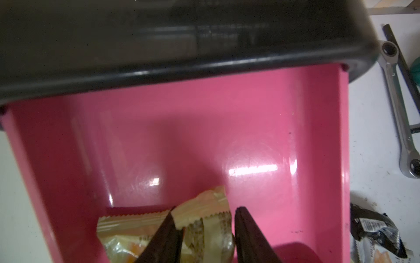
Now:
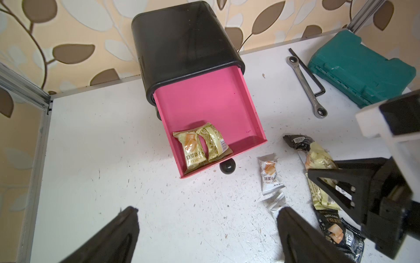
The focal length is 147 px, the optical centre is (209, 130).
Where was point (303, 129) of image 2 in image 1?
[373, 191]
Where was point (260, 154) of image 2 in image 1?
hidden
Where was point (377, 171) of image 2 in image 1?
out of view
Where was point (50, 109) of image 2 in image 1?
out of view
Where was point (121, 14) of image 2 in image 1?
out of view
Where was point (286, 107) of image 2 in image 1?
[353, 143]
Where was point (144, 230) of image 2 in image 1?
out of view
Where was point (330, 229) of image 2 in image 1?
out of view
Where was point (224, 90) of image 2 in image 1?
[265, 120]
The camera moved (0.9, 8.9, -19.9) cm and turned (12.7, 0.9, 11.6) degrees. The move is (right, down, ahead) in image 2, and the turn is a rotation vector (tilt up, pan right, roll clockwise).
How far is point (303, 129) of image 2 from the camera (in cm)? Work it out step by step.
Same point in image 1: (373, 191)
Lens distortion: small
With the camera's turn undone = (373, 191) rotated by (-12.7, -0.9, -11.6) degrees = (396, 193)
Parallax in x = 396 - 303 = 93 px
Pixels from centre = 396 - 209 = 187 px
Depth = (focal length × move right - pixels from centre × move ahead) / parallax = (147 × 0.9 - 187 × (-19.9)) / 93 = (132.3 - (-3721.3)) / 93 = 3853.6 / 93 = 41.4 cm
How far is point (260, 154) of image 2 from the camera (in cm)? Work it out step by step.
Same point in image 1: hidden, so can't triangulate
Estimated depth ≈ 38.8 cm
